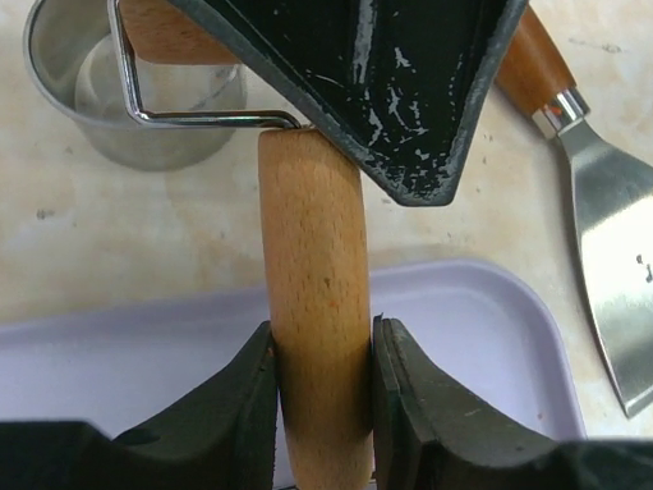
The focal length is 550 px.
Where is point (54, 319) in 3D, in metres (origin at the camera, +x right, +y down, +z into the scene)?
(-0.092, 0.025, 0.185)

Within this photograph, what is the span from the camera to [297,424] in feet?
0.420

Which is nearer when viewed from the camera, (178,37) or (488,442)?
(488,442)

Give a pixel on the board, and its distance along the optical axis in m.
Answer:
[102,363], 0.184 m

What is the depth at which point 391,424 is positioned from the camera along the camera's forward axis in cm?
9.9

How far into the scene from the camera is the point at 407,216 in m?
0.207

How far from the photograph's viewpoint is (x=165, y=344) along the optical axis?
0.187 m

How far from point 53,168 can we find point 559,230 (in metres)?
0.190

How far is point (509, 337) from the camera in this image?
195mm

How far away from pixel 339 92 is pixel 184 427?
0.062 metres

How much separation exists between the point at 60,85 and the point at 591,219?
0.662 feet

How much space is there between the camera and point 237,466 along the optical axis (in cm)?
6.4

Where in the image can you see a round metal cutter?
(128, 96)

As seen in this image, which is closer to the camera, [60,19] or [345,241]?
[345,241]

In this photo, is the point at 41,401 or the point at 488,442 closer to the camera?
the point at 488,442

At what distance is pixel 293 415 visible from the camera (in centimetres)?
12.8

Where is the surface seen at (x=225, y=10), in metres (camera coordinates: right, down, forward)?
(-0.016, -0.036, 0.086)

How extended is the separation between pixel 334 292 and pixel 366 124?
0.118 feet

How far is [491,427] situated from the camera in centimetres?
8.0
